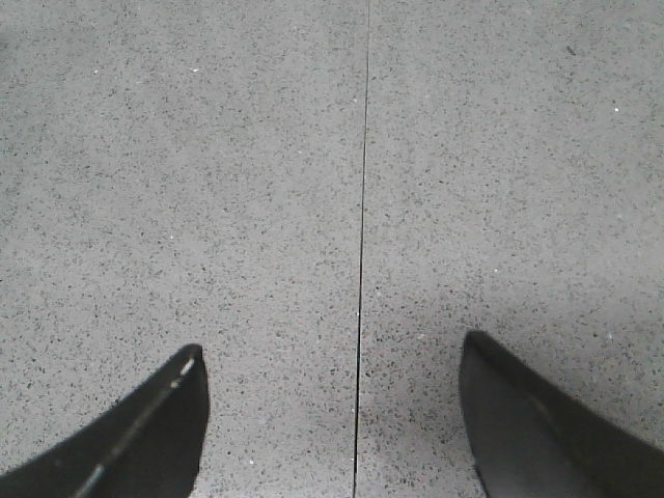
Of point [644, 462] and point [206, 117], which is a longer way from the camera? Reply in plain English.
Of point [644, 462] and point [206, 117], the one with the larger depth is point [206, 117].
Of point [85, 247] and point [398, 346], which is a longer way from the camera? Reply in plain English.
Of point [85, 247] and point [398, 346], the one with the larger depth is point [85, 247].
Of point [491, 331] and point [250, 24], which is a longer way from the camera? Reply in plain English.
Of point [491, 331] and point [250, 24], the one with the larger depth is point [250, 24].
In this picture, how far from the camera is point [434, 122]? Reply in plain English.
Seen from the camera, point [434, 122] lies at a depth of 41.7 centimeters.
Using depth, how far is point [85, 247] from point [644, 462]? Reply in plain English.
The straight-line distance between point [85, 247] and point [644, 462] is 41.3 centimeters.
